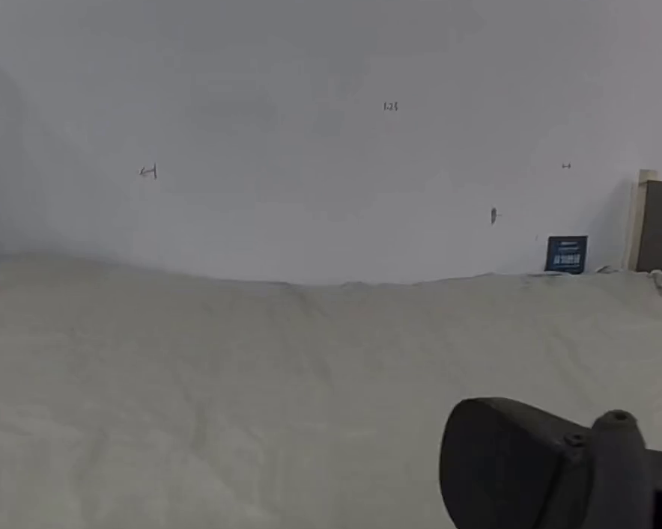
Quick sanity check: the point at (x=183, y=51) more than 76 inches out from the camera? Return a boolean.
false
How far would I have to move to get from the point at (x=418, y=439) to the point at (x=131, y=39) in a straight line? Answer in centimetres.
110 centimetres
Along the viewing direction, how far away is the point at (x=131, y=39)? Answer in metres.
0.92 metres
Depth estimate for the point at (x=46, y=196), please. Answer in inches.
39 inches
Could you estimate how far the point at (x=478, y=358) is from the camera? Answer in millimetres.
706 millimetres
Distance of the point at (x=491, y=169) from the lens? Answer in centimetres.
119 centimetres
